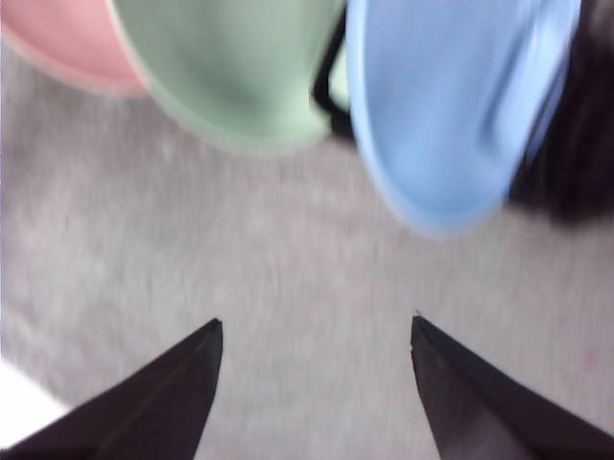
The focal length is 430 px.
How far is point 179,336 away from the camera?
375mm

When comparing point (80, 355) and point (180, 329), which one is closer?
point (180, 329)

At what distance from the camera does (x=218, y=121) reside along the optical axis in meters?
0.276

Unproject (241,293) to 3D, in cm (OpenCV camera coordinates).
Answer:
(-6.1, 5.4, 36.1)

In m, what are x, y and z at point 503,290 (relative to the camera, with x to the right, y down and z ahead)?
(0.133, 0.044, 0.306)

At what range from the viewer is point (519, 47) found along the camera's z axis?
27.4 centimetres

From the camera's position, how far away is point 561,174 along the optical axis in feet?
0.946

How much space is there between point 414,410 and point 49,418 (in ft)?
1.119

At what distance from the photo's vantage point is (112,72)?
334mm

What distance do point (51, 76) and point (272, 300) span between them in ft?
1.068

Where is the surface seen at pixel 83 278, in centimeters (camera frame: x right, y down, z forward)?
(-21.7, 4.7, 40.9)

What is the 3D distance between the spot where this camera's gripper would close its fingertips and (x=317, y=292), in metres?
0.220

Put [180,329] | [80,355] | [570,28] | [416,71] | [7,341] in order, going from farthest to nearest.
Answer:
[7,341] > [80,355] > [180,329] > [570,28] > [416,71]

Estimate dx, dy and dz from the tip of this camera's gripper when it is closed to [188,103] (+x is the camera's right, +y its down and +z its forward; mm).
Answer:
(-77, -105, 138)

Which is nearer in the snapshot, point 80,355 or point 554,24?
point 554,24

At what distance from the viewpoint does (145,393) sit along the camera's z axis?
0.082 m

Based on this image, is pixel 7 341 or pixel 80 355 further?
pixel 7 341

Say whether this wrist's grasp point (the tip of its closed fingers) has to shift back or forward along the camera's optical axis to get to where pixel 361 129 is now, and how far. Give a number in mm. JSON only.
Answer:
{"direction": "forward", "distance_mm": 83}

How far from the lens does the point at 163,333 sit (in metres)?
0.380

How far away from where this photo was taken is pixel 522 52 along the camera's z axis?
0.274 meters

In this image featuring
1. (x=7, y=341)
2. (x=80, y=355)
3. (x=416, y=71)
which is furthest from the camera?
(x=7, y=341)

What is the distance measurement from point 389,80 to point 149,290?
28.3 centimetres

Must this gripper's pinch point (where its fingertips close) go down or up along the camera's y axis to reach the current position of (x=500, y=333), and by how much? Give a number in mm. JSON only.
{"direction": "down", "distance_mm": 44}

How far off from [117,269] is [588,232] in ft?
1.253

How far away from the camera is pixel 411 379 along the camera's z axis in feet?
1.046

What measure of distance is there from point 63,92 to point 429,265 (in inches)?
15.27

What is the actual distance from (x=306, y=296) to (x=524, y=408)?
27.3 cm
